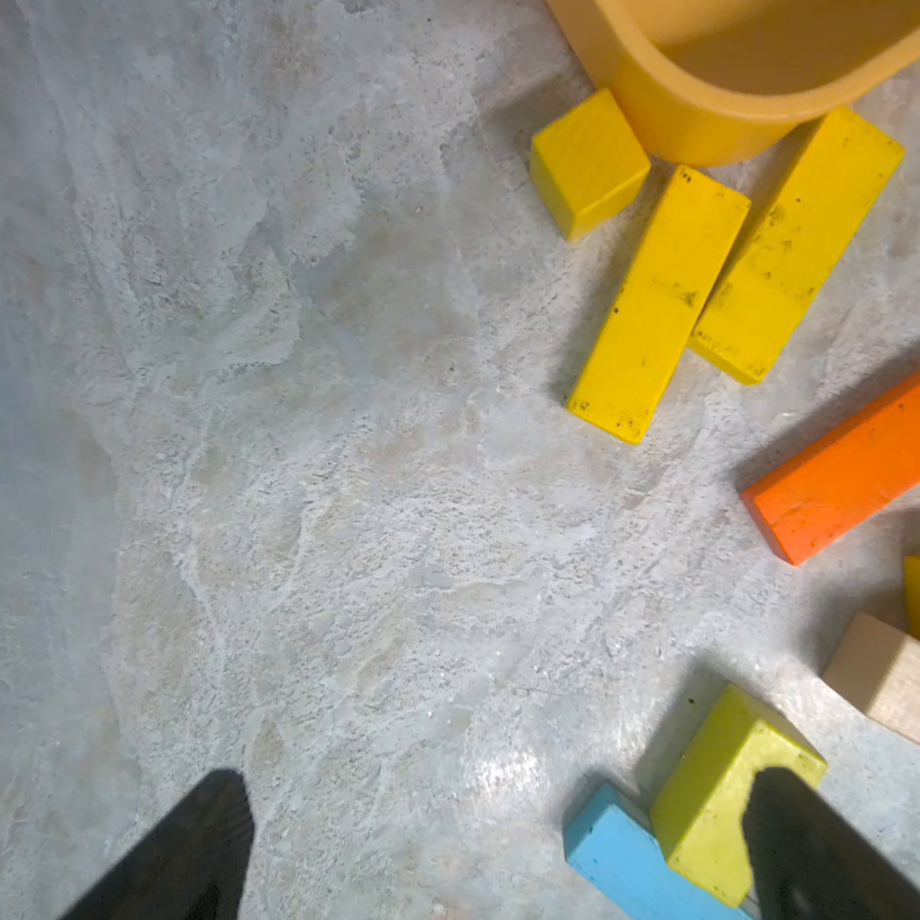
> If y grows downward from the top of the photo, does the cube near <888, 673> have a bigger y than the yellow bar near <790, 251>?
Yes.
> In a NumPy image array indexed as img[row, col] with row 0 at the top, is the row index of the cube near <888, 673> larger than that of the yellow bar near <790, 251>?
Yes.
